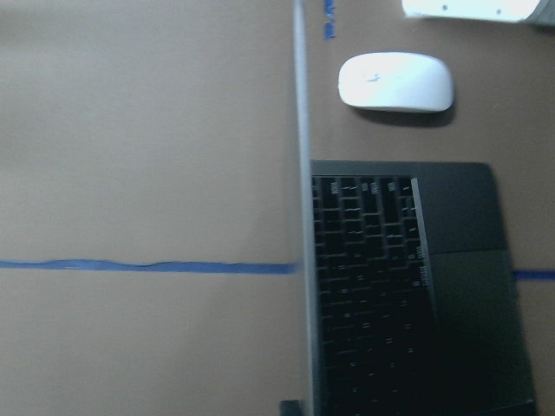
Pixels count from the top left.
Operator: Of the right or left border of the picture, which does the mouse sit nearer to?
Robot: right
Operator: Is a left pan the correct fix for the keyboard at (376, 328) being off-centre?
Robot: no
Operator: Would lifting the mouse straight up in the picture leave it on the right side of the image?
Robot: yes
